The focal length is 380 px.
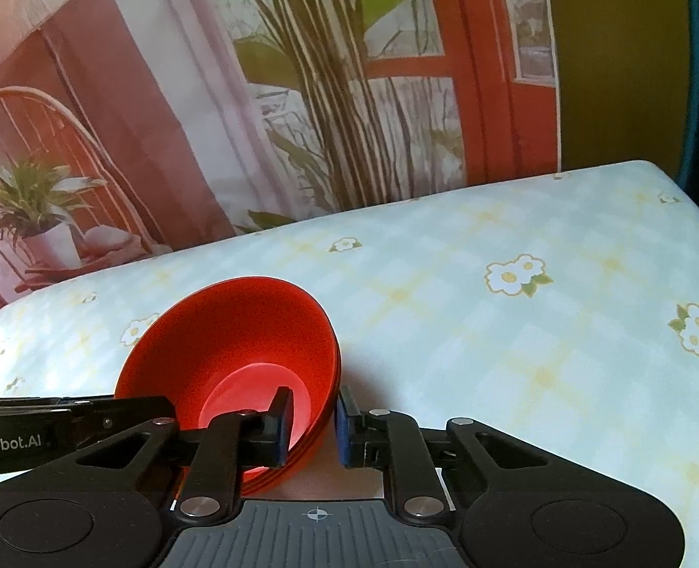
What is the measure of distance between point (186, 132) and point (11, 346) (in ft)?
1.22

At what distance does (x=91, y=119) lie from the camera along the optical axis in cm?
34.5

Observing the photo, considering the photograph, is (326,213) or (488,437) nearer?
(488,437)

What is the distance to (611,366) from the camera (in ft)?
0.57

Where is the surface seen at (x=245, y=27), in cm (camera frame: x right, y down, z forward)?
(-8.9, -23.9, 28.6)

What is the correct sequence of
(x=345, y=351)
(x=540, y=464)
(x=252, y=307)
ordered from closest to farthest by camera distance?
1. (x=540, y=464)
2. (x=252, y=307)
3. (x=345, y=351)

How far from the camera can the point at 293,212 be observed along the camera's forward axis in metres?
0.44

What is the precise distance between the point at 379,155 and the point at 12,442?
1.230 ft

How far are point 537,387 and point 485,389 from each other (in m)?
0.03

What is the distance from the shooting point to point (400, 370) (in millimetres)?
215

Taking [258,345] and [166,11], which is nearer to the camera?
[258,345]

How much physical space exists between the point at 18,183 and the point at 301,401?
1.866 feet

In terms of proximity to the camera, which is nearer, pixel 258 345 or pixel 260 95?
pixel 258 345

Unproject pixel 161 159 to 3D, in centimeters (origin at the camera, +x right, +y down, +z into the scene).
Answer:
(-21.7, -14.9, 39.3)

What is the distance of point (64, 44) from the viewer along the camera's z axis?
10.59 inches

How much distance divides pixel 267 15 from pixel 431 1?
14.4cm

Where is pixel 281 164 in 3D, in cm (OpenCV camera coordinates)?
(-7.1, -12.9, 39.4)

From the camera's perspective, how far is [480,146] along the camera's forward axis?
1.137 ft

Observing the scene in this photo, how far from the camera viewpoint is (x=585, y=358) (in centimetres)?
18.5

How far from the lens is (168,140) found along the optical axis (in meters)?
0.38

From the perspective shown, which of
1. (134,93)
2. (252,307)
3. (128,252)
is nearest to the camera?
(252,307)

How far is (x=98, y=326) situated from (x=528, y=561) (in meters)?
0.41

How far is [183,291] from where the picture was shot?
32.9cm
